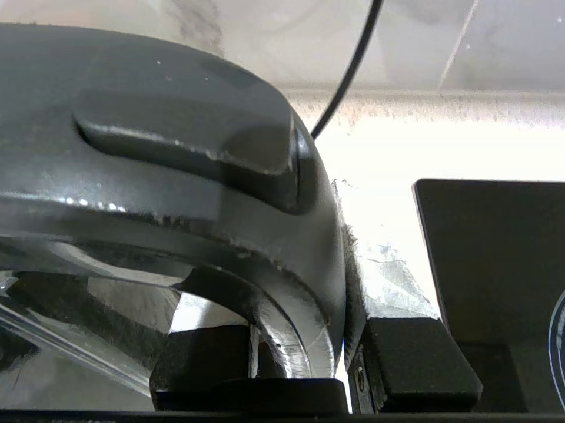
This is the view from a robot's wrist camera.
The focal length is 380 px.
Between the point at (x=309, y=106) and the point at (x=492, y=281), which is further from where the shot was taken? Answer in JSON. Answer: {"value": "point at (x=309, y=106)"}
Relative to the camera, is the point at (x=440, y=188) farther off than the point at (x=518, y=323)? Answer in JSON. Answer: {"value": true}
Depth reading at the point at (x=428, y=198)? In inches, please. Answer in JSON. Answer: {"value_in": 14.0}
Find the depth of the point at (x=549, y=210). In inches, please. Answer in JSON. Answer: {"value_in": 13.8}
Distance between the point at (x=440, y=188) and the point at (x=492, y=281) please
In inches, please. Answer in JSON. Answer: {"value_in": 3.6}
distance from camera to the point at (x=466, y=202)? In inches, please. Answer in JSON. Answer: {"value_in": 13.9}
